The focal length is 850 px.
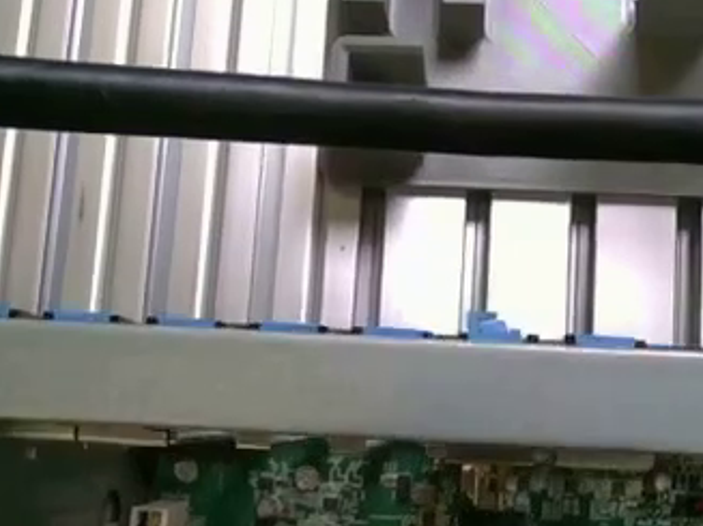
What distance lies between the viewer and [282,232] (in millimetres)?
323

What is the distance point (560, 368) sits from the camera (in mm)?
135

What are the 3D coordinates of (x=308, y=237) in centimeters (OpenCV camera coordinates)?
(-1.6, -0.9, 32.2)

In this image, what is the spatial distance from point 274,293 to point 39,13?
0.15 metres

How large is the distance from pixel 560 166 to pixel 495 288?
0.171 feet

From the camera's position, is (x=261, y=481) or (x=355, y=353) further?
(x=261, y=481)

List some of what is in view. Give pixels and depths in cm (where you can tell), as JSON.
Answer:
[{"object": "case wall", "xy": [276, 387], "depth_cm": 13.8}, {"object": "black cable", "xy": [385, 117]}]

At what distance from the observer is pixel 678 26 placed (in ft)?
1.01

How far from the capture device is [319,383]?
0.14 meters

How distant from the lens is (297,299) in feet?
1.04

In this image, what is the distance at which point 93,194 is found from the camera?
0.33m

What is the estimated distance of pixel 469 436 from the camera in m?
0.13

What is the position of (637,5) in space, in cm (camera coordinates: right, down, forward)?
(10.5, -9.5, 30.9)

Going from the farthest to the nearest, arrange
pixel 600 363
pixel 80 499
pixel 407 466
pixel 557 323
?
pixel 557 323 > pixel 407 466 > pixel 80 499 > pixel 600 363

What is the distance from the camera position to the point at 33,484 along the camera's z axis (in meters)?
0.23

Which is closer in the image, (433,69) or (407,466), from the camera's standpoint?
(407,466)

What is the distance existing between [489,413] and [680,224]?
0.21m
